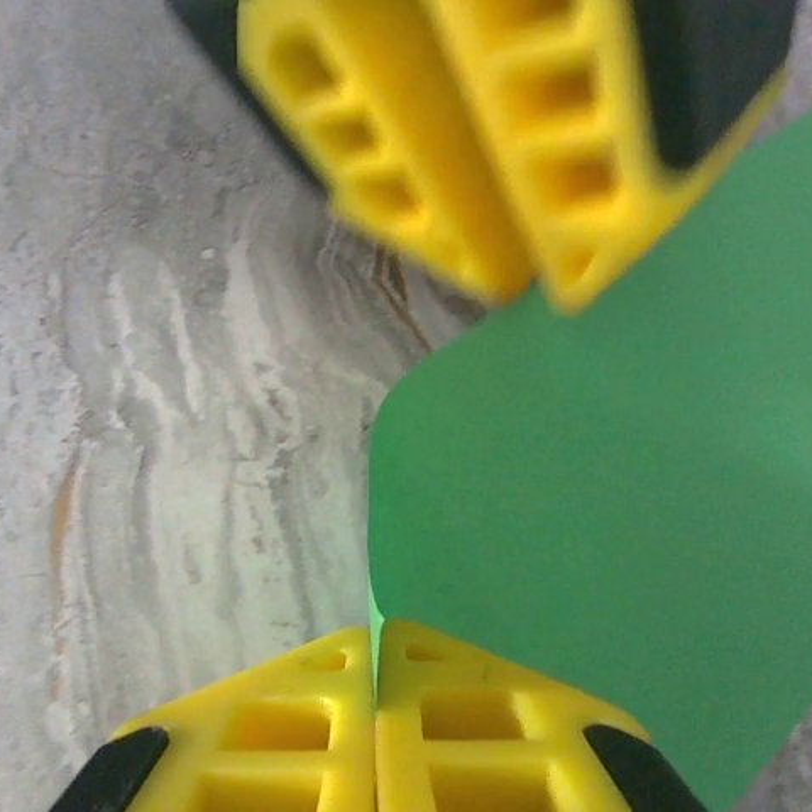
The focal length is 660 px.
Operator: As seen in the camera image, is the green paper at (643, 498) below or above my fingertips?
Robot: above
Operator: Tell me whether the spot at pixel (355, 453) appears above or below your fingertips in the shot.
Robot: above
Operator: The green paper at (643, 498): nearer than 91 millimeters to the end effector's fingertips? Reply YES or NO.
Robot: YES
